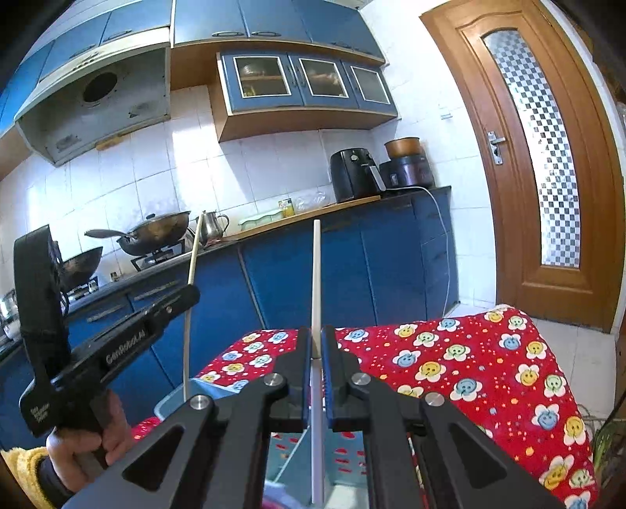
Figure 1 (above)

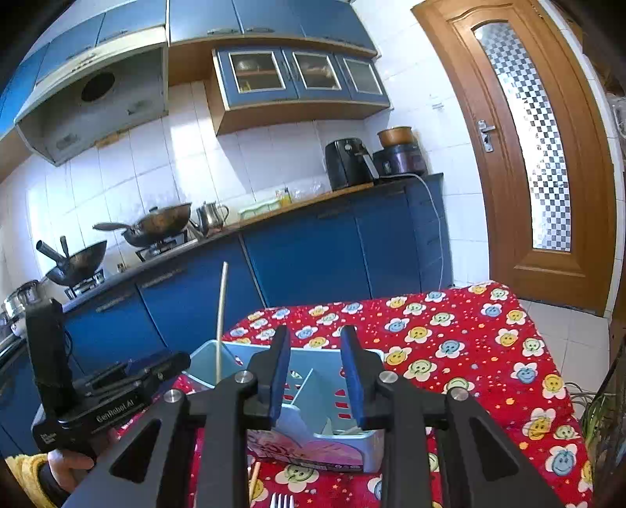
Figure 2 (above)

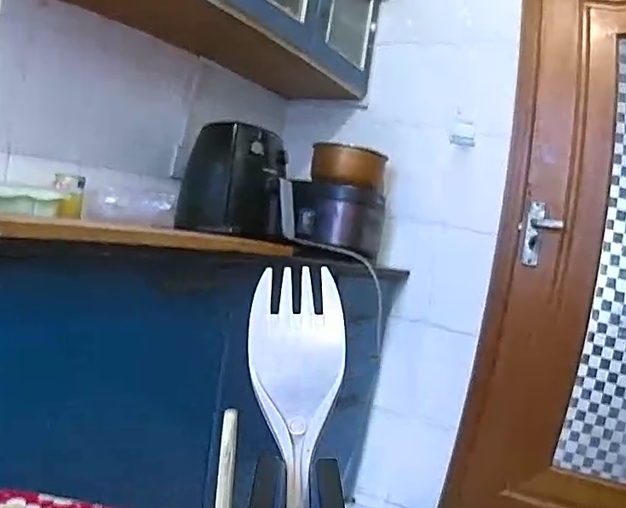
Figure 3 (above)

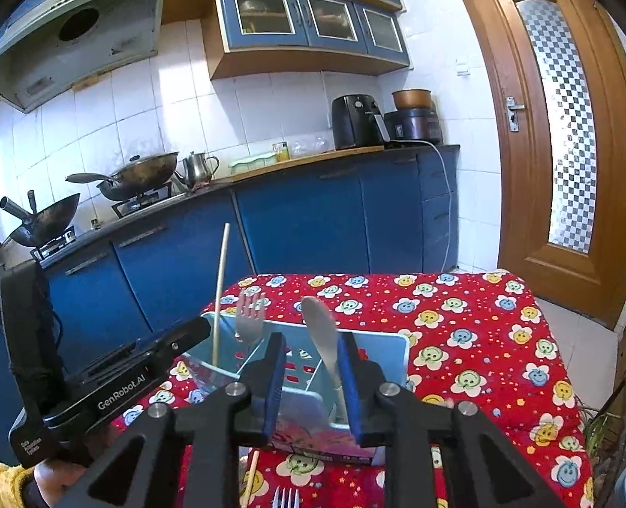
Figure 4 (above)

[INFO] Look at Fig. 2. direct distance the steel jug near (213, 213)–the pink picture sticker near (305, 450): 110.8 cm.
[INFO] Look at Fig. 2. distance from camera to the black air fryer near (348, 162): 115.4 cm.
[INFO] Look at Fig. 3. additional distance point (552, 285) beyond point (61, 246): 72.9 cm.
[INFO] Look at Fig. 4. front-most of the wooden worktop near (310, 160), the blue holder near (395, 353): The blue holder.
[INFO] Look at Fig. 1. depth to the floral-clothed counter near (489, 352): 25.0 cm.
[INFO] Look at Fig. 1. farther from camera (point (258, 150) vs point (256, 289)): Point (258, 150).
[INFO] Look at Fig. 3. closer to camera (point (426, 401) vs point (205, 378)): Point (205, 378).
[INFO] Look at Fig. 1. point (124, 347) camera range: 9.4 cm.
